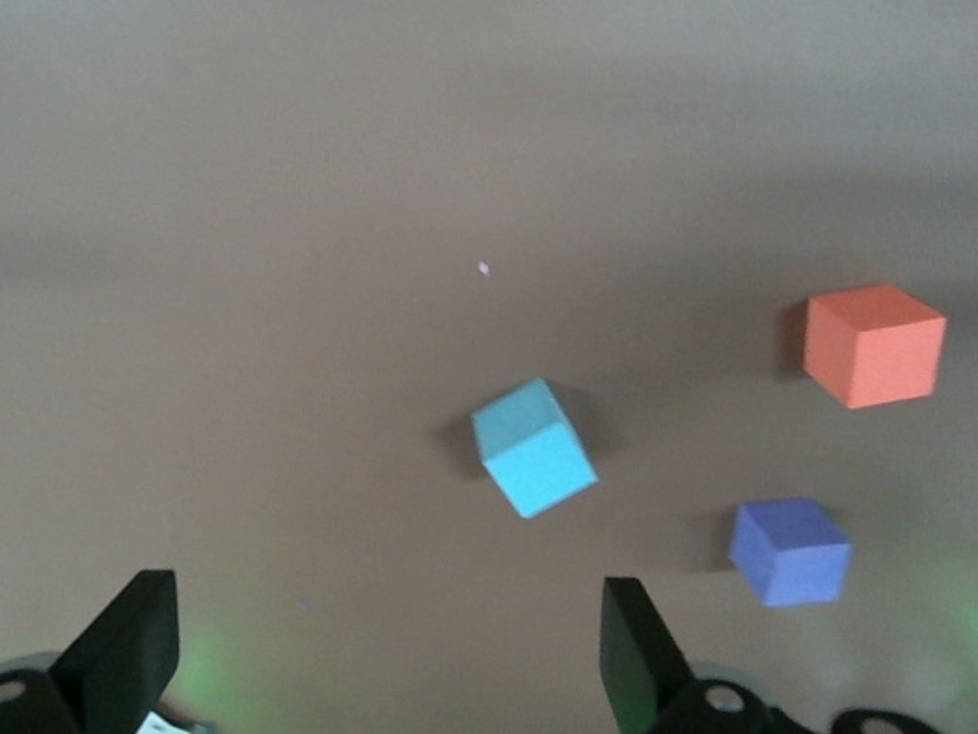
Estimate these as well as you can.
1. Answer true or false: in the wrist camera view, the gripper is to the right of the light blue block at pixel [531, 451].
false
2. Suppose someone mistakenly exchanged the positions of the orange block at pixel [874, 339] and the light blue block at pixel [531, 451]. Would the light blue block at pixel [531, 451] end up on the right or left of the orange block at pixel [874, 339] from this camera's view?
right
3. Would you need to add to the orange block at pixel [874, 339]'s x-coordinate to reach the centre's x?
no
